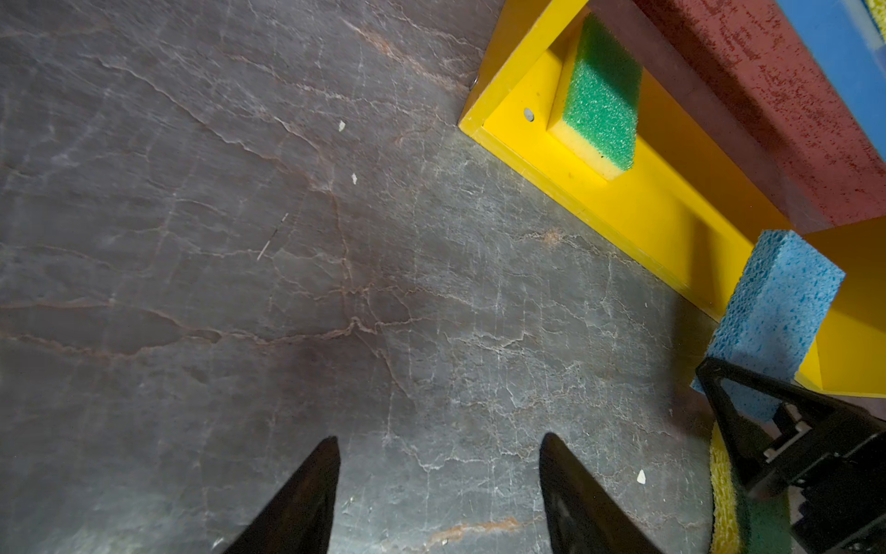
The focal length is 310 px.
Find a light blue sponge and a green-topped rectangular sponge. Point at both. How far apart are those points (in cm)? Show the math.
Light blue sponge: pixel (789, 283), depth ≈ 21.7 cm
Green-topped rectangular sponge: pixel (592, 123), depth ≈ 22.2 cm
Gap in the image plane ≈ 17.2 cm
Depth gap = 22.2 − 21.7 = 0.5 cm
Distance = √(gap in the image plane² + depth gap²) = √(17.2² + 0.5²) = 17.2 cm
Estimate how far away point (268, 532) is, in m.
0.06
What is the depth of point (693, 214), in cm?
29.9
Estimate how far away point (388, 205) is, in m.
0.17
